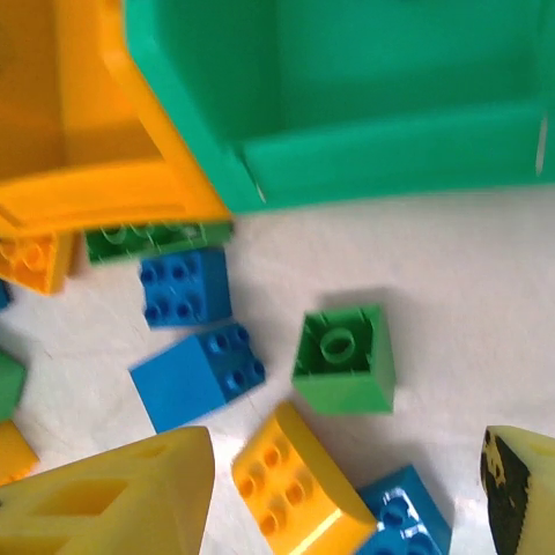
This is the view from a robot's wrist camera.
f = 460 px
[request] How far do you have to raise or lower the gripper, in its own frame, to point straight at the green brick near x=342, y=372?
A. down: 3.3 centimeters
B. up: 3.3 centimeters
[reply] A
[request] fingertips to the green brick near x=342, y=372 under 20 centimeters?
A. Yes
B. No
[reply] A
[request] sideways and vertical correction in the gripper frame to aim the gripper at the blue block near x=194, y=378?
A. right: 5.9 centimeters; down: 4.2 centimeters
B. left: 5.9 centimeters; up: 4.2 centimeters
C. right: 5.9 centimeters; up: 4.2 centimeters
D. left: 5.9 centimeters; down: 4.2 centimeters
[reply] D
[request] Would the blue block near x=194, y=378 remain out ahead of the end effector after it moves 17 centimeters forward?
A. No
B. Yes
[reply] A
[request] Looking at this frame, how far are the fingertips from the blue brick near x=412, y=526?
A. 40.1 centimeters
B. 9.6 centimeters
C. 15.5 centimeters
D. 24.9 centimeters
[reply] B
